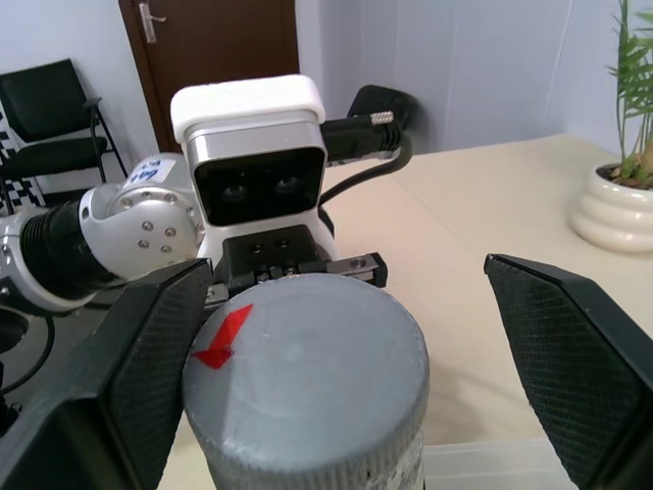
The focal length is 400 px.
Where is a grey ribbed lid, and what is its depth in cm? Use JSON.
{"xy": [316, 402], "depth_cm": 6.8}
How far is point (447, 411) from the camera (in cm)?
28.1
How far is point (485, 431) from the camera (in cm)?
26.5
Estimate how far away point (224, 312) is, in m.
0.087
